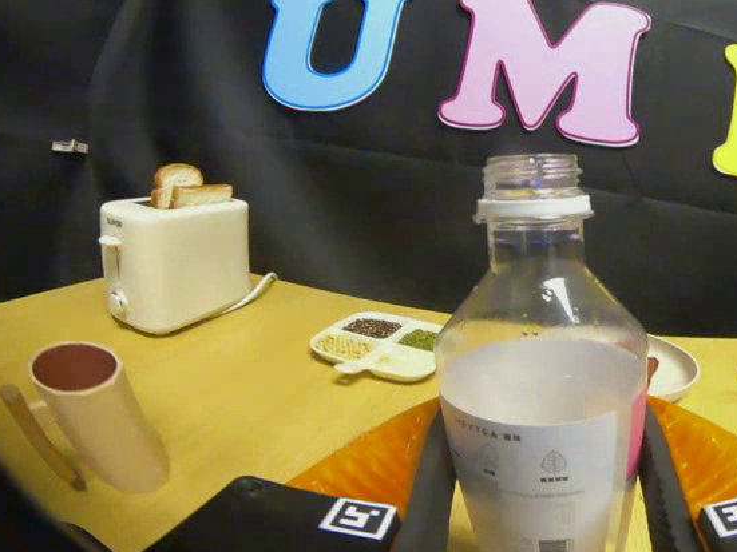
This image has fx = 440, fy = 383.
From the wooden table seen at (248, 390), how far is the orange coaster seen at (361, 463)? roughly 0.33 m
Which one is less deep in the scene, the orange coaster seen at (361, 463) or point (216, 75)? the orange coaster seen at (361, 463)
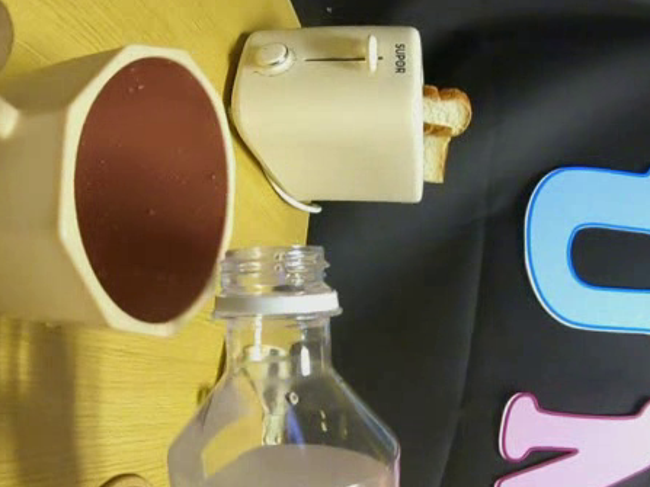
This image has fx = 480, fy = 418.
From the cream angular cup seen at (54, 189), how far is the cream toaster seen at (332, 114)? roughly 0.32 m
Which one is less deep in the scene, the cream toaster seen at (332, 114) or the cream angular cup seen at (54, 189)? the cream angular cup
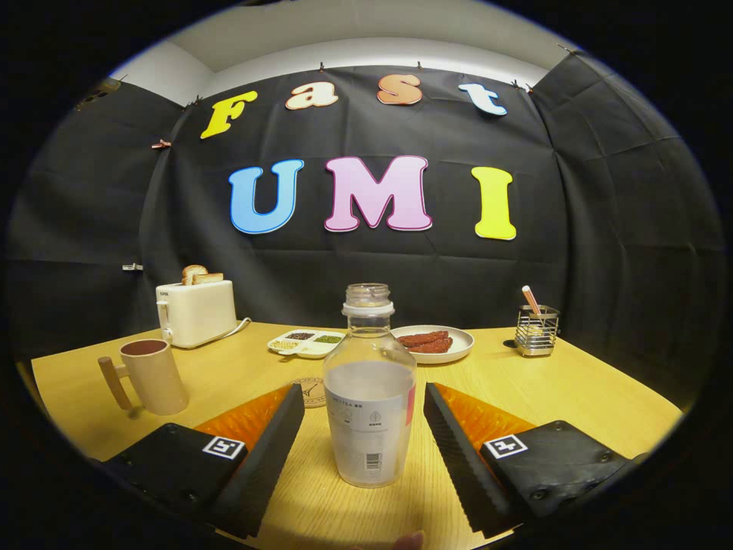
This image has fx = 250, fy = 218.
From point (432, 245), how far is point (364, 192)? roughly 0.29 m
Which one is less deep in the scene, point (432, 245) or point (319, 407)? point (319, 407)
